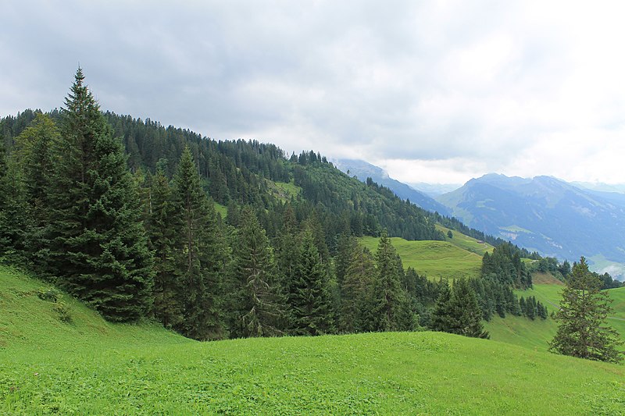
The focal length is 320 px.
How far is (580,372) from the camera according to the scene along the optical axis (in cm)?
1758

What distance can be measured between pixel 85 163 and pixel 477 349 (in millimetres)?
31816

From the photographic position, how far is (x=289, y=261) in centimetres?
5647

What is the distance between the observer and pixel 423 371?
15.7 meters

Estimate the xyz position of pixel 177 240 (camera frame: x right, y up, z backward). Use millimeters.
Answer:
(-13359, -3175, -31531)

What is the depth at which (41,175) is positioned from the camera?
32.3 metres

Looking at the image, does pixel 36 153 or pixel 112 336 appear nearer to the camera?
pixel 112 336

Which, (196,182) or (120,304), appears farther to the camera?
(196,182)

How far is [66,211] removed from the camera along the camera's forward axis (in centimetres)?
2383

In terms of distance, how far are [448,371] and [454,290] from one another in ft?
131

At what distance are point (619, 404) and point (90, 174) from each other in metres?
32.9

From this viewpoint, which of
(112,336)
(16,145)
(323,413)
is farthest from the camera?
(16,145)

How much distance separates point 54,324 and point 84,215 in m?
8.90

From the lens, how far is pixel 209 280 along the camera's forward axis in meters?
33.0

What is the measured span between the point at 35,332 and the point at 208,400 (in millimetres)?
12560

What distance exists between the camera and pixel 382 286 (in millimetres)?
42281

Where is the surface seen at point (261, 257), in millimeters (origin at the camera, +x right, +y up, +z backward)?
(-6179, -5943, -38406)

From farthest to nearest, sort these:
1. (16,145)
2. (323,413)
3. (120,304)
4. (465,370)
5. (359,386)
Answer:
(16,145)
(120,304)
(465,370)
(359,386)
(323,413)

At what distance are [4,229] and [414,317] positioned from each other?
1999 inches

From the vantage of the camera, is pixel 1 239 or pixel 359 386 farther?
pixel 1 239

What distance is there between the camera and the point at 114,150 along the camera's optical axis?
85.6 ft

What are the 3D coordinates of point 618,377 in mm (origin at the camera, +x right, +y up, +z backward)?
(16617, -9211, -17281)

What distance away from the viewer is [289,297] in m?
40.8
